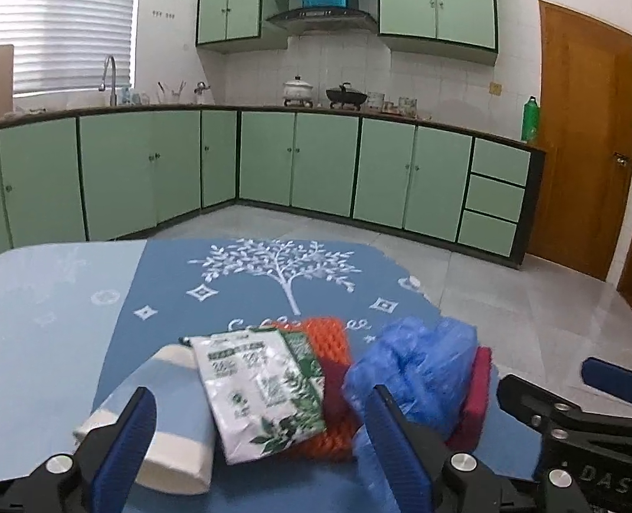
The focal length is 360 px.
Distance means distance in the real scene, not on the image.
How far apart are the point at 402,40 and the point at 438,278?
1568 millimetres

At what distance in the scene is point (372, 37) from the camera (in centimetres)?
242.0

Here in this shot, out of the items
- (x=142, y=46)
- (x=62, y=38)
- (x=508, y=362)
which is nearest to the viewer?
(x=508, y=362)

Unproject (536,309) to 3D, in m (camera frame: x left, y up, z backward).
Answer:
(-1.124, -0.230, -1.568)

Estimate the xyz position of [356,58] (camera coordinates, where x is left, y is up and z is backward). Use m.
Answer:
(-0.366, 1.550, -2.520)

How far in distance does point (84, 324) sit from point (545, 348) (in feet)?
5.102

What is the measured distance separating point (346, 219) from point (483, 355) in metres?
2.236

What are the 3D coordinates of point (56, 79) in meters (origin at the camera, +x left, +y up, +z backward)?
(1.472, 1.131, -1.564)

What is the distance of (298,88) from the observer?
8.153ft

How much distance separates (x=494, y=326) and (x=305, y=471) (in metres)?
1.417

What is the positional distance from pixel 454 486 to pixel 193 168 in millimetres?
2374

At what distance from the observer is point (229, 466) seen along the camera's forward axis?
17.2 centimetres

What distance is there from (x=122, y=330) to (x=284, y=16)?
2.654 m

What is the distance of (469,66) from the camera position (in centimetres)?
222.8

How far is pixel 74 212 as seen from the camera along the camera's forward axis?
146.5 cm

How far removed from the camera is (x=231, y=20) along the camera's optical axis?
236.9 cm

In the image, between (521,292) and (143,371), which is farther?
(521,292)

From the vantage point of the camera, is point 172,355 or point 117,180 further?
point 117,180

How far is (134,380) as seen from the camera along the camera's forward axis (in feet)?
0.567

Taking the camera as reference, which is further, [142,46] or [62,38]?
[142,46]

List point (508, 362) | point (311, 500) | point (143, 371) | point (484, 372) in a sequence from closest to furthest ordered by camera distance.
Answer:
1. point (311, 500)
2. point (143, 371)
3. point (484, 372)
4. point (508, 362)

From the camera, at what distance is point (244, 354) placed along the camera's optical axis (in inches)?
7.68

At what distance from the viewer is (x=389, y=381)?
0.583 feet
